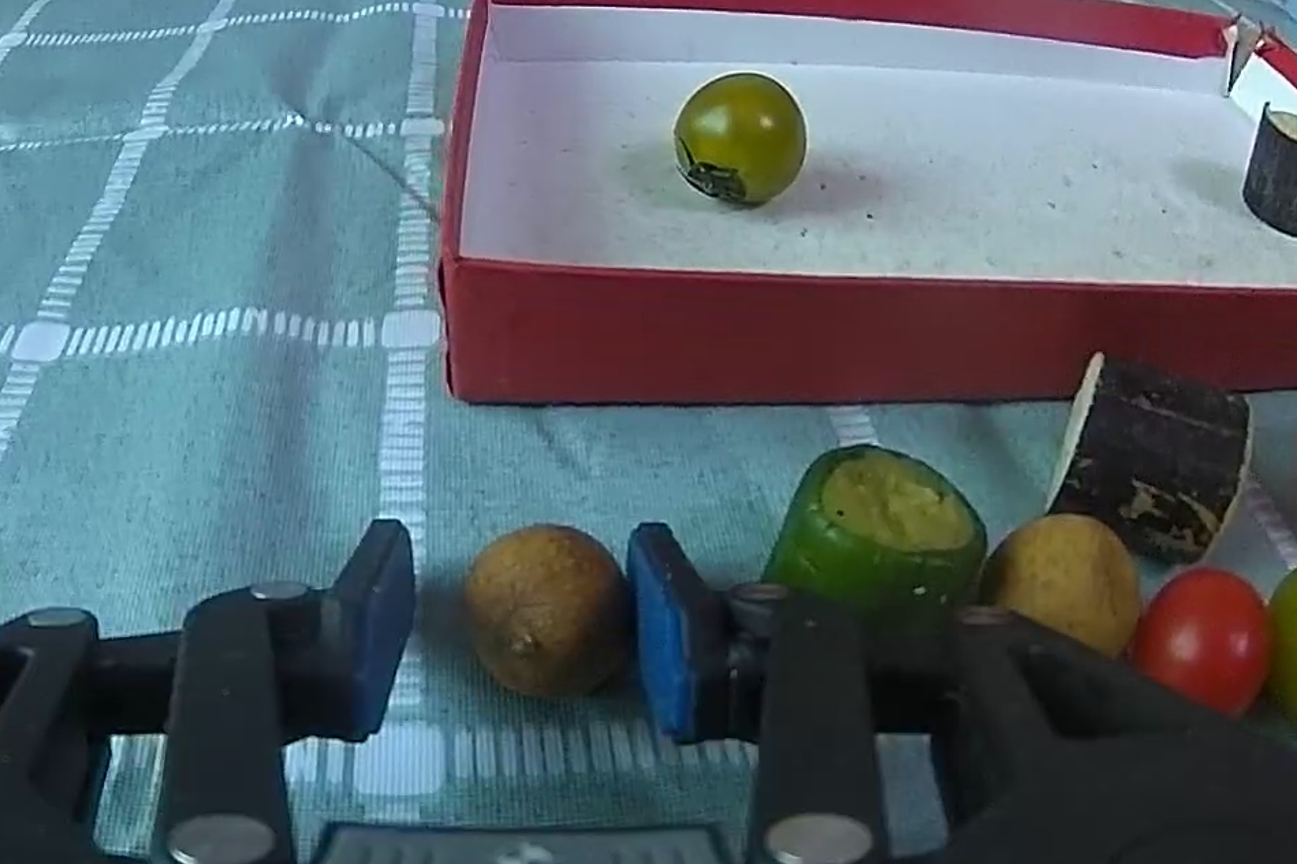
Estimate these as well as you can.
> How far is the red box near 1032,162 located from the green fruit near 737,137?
~118 mm.
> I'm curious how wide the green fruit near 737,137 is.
~35 mm.
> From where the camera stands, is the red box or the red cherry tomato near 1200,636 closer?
The red cherry tomato.
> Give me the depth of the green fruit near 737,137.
~254 mm.
